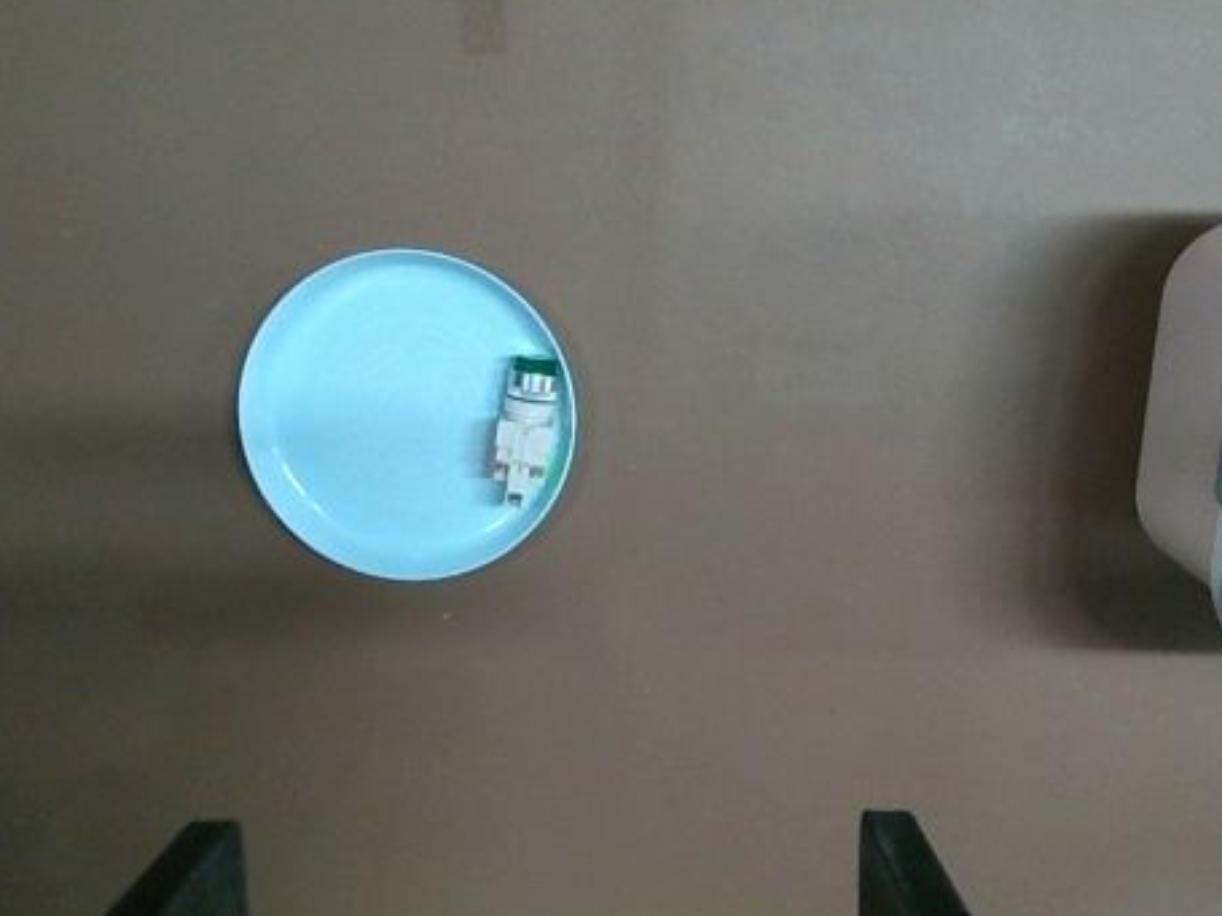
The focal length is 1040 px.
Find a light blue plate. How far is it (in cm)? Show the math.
Location: (374, 380)
Edges: (240, 415), (573, 415)
Size in the image = 573 - 240 = 333 px
Physical size ≈ 18.4 cm
Distance from the camera = focal length * physical size / size in the image = 1040 * 18.4 / 333 = 57.5 cm
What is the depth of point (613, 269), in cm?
57.5
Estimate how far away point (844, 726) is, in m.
0.631
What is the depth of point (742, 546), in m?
0.608
